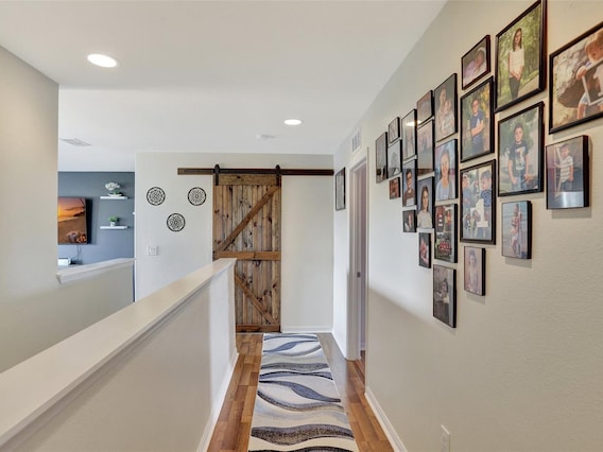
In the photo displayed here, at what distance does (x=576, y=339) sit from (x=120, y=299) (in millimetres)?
3523

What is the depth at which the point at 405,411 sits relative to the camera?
1996 mm

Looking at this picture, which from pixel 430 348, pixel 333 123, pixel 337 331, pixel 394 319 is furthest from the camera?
pixel 337 331

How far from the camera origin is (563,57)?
86 cm

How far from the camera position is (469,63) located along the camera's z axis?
128 centimetres

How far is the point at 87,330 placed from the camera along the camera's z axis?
3.53 feet

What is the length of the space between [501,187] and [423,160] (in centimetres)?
66

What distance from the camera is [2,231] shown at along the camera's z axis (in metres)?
1.94

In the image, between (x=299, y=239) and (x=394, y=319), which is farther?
(x=299, y=239)

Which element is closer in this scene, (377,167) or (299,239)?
(377,167)

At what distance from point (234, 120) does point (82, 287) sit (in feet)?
5.97

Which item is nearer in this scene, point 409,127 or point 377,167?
point 409,127

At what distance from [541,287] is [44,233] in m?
2.69

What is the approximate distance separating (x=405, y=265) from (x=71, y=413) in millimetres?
1651

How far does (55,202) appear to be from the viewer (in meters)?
2.42

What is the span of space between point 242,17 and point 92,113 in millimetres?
1993

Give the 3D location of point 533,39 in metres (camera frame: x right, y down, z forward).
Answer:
(0.64, -0.51, 0.95)

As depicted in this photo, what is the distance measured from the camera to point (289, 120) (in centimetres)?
313

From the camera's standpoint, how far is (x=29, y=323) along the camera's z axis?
212 centimetres

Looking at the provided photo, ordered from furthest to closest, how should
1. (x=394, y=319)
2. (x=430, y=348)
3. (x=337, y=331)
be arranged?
(x=337, y=331) → (x=394, y=319) → (x=430, y=348)

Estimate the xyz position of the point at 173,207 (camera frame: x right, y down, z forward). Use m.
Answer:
(-1.66, -0.24, 4.57)

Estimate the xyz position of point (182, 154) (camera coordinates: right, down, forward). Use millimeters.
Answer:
(-1548, -930, 4574)

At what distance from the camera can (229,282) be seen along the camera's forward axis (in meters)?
3.49
